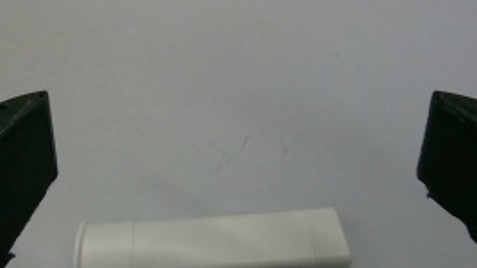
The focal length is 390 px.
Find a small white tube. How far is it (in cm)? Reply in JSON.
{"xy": [211, 249], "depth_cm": 12.7}
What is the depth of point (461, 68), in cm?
20.8
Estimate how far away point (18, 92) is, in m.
0.20
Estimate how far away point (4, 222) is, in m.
0.07
